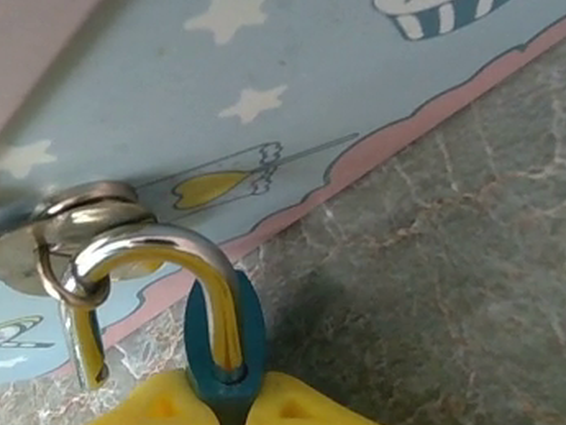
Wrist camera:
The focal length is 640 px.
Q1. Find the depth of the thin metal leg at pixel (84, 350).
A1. approx. 8.4 cm

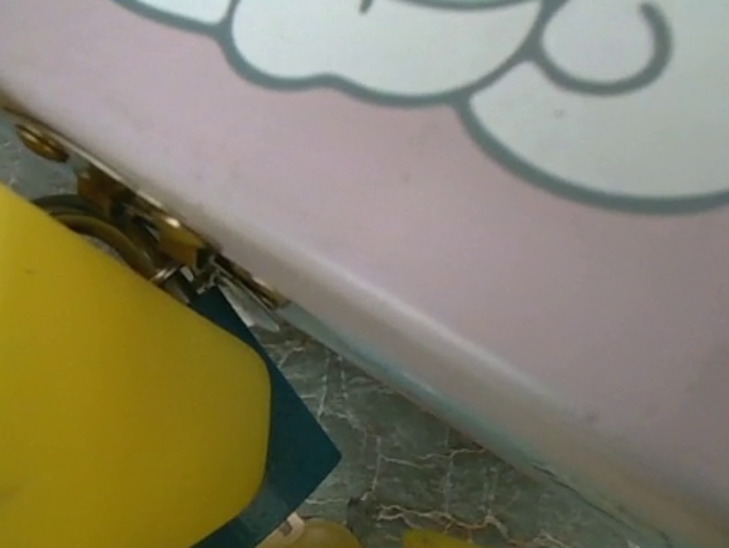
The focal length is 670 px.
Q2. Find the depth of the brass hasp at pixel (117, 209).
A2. approx. 6.3 cm

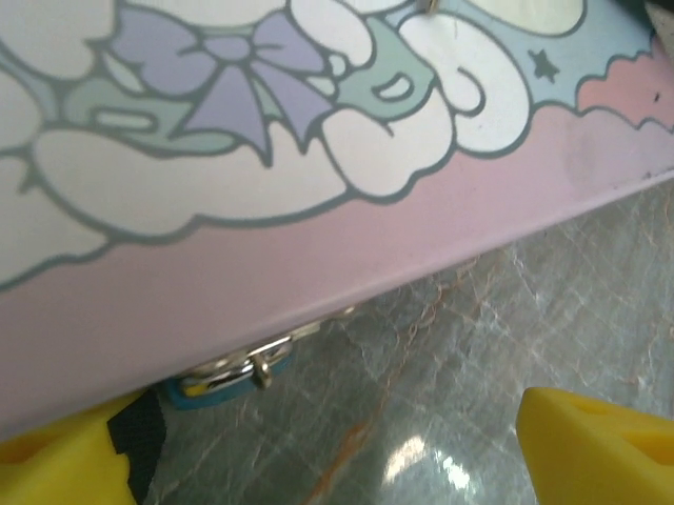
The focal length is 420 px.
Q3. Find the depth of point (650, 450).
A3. approx. 7.1 cm

